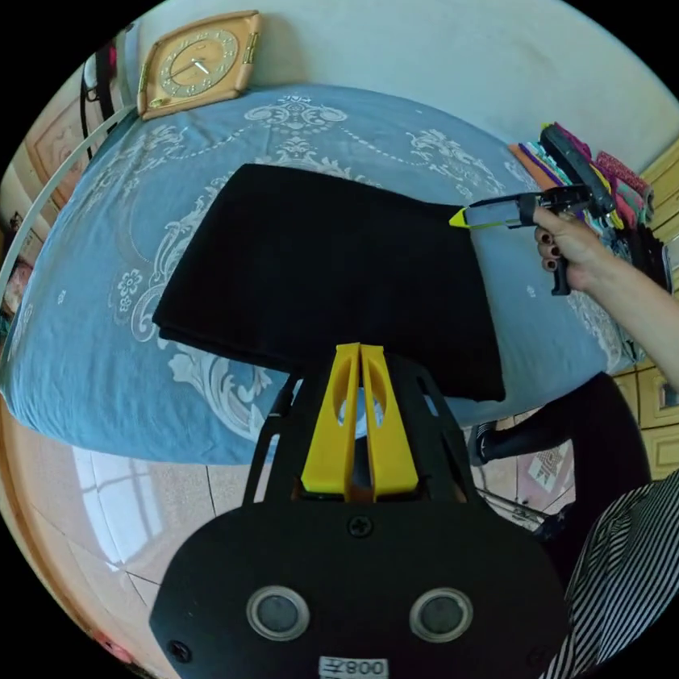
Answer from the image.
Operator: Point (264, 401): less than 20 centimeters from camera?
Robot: No
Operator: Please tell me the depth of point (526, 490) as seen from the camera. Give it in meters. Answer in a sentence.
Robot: The range from the camera to point (526, 490) is 1.357 meters.
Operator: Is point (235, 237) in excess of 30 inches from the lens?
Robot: No
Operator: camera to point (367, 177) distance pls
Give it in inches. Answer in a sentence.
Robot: The z-distance from the camera to point (367, 177) is 23.4 inches.
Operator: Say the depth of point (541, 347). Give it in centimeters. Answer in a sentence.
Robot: From the lens, point (541, 347) is about 50.4 centimeters away.
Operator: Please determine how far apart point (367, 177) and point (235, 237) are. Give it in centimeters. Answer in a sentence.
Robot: The Euclidean distance from point (367, 177) to point (235, 237) measures 44.8 centimeters.
